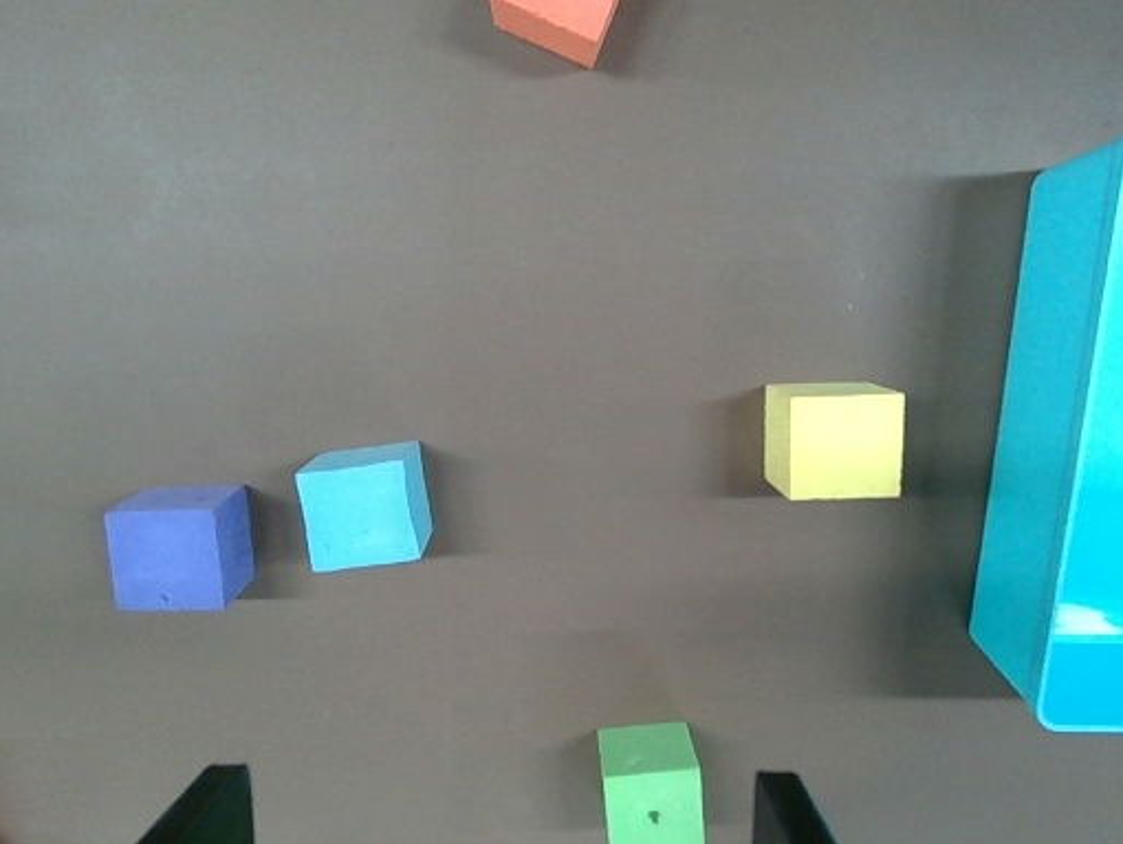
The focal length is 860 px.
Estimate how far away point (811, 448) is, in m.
0.473
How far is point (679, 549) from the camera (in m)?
0.552
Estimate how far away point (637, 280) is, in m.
0.514
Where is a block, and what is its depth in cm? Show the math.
Position in the image: (177, 540)
Endpoints: (109, 552), (252, 545)
Span in pixels = √((252 − 109)² + (552 − 545)²) = 143 px
Actual span ≈ 8.0 cm
Distance from the camera = focal length × actual span ÷ span in pixels = 860 × 8.0 ÷ 143 = 48.1 cm
